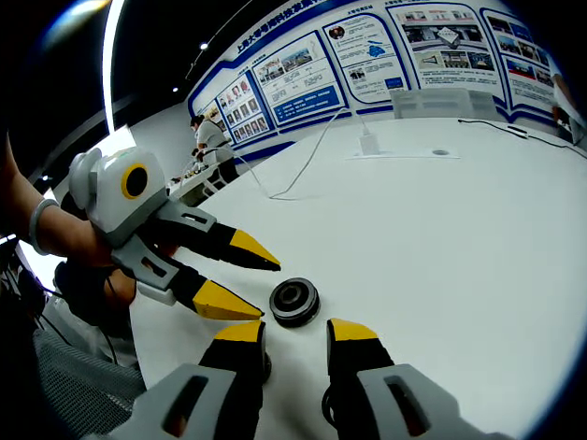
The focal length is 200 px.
Tell me how far into the scene pixel (193,139) sits, measured from the camera.
A: 14026mm
B: 7267mm
C: 3766mm
D: 1951mm
Answer: C
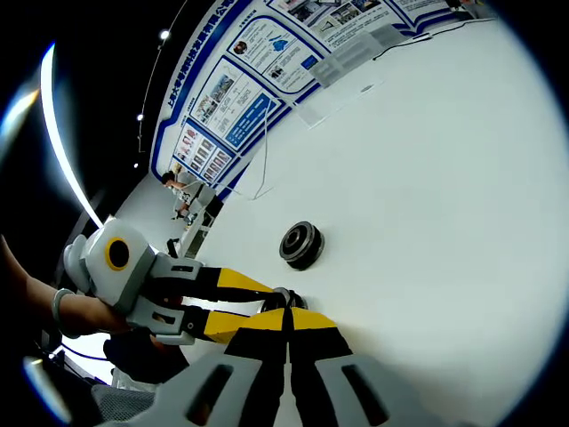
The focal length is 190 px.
Tell me how far into the scene pixel (438,308) sits, measured from the camera.
A: 41mm
B: 105mm
C: 25mm
D: 65mm
Answer: D
